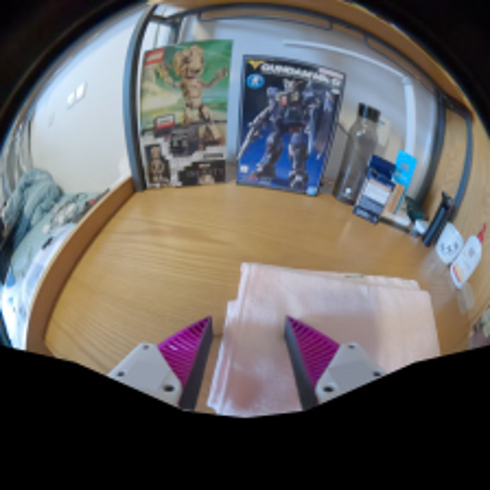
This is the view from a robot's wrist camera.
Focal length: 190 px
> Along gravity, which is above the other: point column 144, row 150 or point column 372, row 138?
Point column 372, row 138 is higher.
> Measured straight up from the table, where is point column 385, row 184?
Its height is 10.1 cm.
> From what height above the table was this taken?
It's 20.8 cm up.
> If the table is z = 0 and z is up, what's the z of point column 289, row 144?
It's 11.7 cm up.
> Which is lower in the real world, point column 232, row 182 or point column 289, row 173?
Point column 232, row 182 is lower.
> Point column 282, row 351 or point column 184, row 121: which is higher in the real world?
Point column 184, row 121 is higher.
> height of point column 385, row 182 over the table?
It's 10.5 cm up.
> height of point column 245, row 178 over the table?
It's 2.1 cm up.
